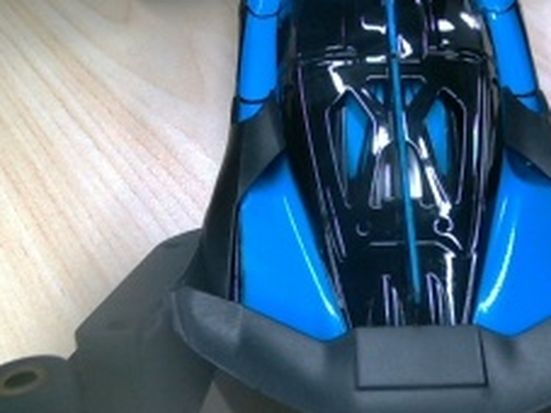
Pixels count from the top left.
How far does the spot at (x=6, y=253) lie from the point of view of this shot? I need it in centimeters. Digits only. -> 12.5
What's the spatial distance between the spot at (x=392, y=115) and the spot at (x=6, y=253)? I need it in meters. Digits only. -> 0.092
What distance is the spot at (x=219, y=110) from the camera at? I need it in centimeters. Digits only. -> 14.0
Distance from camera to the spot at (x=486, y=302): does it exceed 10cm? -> No
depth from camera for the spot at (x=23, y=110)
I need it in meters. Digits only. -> 0.148
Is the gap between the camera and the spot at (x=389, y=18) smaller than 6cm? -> No
